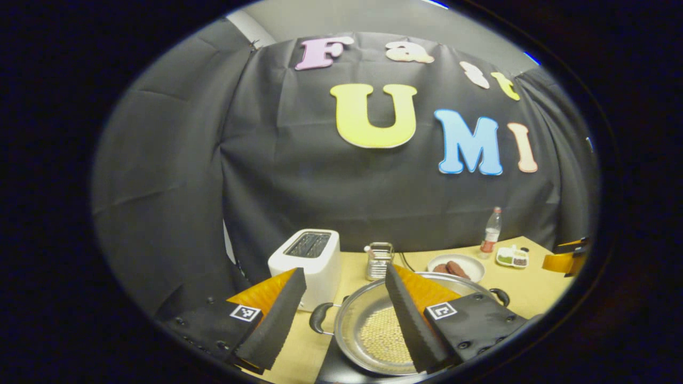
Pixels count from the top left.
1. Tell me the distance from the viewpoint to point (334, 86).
roughly 58.9 cm
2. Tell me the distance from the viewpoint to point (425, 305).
roughly 6.9 cm
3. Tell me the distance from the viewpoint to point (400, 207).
roughly 64.9 cm
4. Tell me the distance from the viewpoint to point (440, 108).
roughly 56.2 cm
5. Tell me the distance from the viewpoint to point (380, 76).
roughly 56.9 cm
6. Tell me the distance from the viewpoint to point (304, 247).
roughly 39.1 cm
